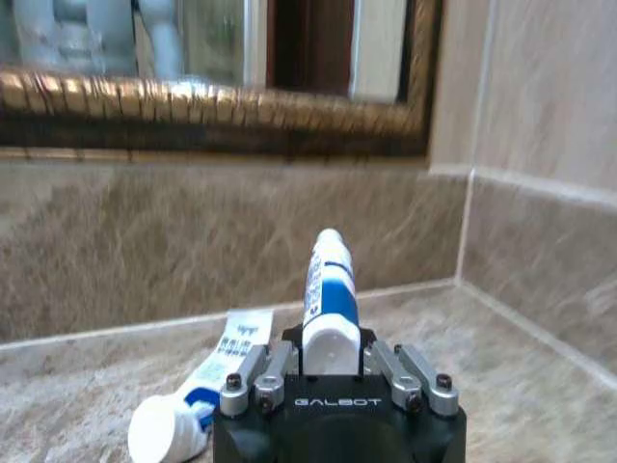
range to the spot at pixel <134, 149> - 0.29 metres
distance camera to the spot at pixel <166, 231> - 0.31 metres
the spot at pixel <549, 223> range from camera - 0.34 metres
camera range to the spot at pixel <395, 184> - 0.39 metres
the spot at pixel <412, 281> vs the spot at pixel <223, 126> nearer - the spot at pixel <223, 126>
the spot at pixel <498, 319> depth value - 0.38 metres
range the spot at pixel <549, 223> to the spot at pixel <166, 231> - 0.41 metres
